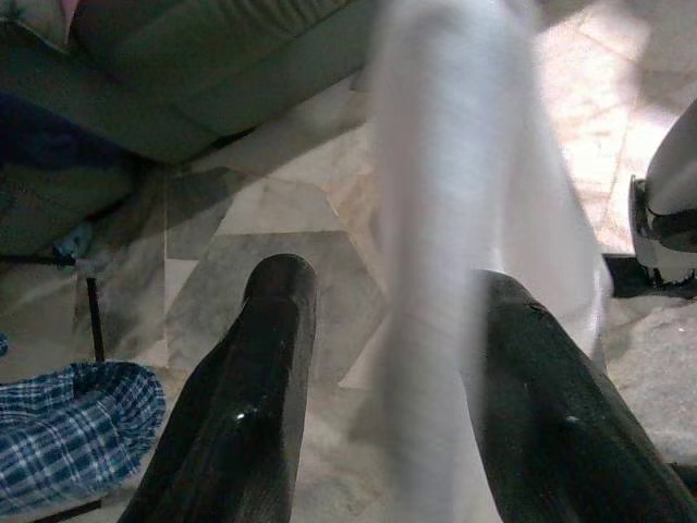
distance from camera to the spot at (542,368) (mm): 64
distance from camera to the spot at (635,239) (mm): 437
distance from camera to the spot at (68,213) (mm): 1015
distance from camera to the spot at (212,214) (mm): 994
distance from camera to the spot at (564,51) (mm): 810
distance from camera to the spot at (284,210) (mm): 927
